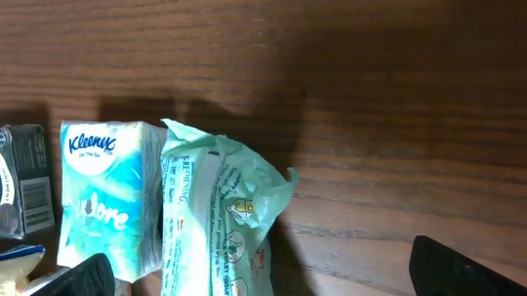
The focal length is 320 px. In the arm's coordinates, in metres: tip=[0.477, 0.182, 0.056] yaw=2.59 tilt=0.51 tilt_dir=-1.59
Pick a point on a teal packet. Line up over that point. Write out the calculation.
Teal packet: pixel (227, 191)
Spot straight below the gripper: (287, 229)
Offset right in the picture ≈ -0.016 m
Offset up in the picture ≈ 0.022 m
Picture right, in the arm's axes = (cos(yaw), sin(yaw)) = (cos(2.59), sin(2.59)) = (-0.852, 0.524)
Picture up, in the arm's axes = (-sin(yaw), cos(yaw)) = (-0.524, -0.852)
Move = offset right · picture right + offset up · picture up = -0.016 · (-0.852, 0.524) + 0.022 · (-0.524, -0.852) = (0.002, -0.027) m
Target = tip + move = (0.477, 0.182) + (0.002, -0.027) = (0.479, 0.155) m
Length of the move = √(0.002² + (-0.027)²) = 0.027 m
Lined up before the move (within 0.02 m)? 0.027 ≥ 0.02, so no
